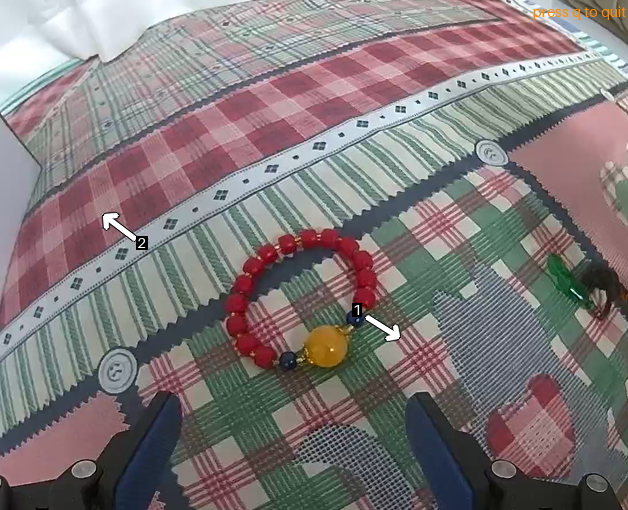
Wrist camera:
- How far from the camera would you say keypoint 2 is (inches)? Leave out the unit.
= 8
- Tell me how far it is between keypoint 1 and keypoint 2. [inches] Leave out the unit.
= 7
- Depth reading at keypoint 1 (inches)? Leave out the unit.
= 6
